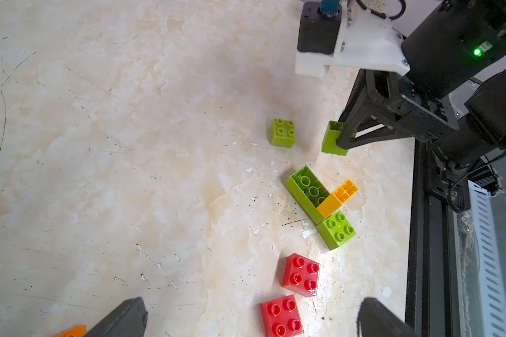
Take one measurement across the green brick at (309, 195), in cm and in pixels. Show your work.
Physical size ≈ 3.6 cm
Endpoints: (299, 203), (323, 185)
Size in the image = sqrt((323 - 299)^2 + (203 - 185)^2) = 30 px
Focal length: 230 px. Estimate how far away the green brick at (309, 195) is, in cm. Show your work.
Depth = focal length * physical size / size in the image = 230 * 3.6 / 30 = 27.6 cm
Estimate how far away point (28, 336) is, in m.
0.186
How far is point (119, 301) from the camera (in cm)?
21.0
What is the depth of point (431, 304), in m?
0.278
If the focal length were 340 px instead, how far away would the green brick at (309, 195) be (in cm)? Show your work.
Depth = focal length * physical size / size in the image = 340 * 3.6 / 30 = 40.8 cm
